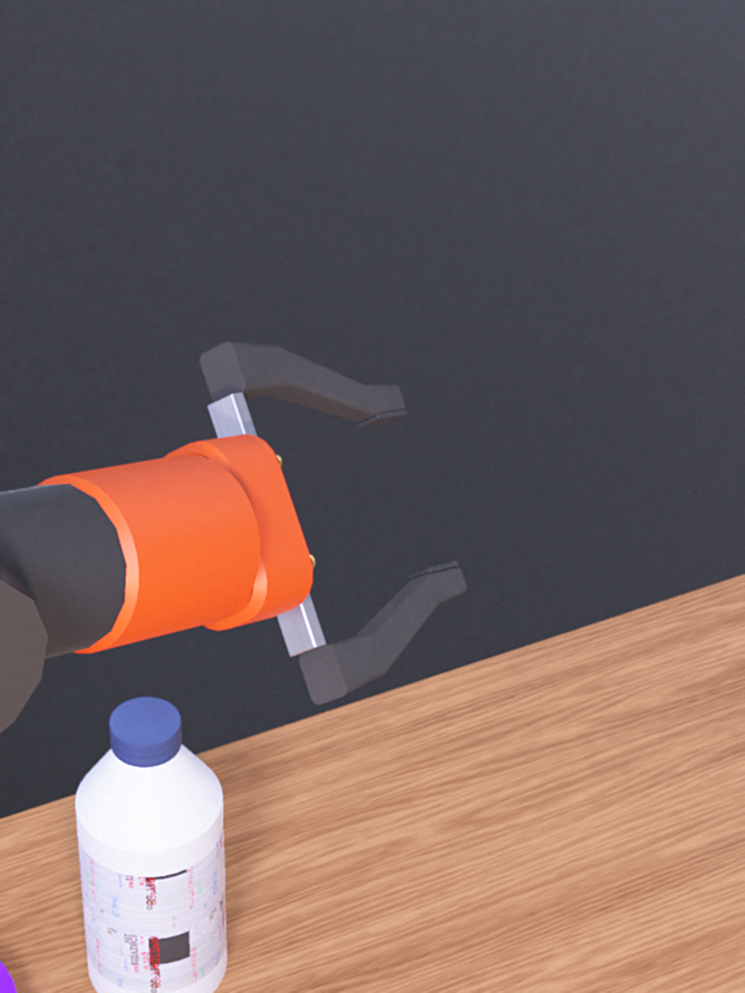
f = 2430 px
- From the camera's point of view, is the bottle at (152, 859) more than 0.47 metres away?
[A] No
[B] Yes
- B
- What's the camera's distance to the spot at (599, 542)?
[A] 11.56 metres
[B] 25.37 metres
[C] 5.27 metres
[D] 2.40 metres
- D
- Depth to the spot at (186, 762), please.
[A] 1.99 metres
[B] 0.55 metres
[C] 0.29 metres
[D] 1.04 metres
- D
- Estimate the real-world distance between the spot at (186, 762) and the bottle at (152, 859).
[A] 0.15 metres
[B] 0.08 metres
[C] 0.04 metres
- C
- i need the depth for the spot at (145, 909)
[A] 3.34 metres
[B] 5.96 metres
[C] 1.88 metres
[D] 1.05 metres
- D
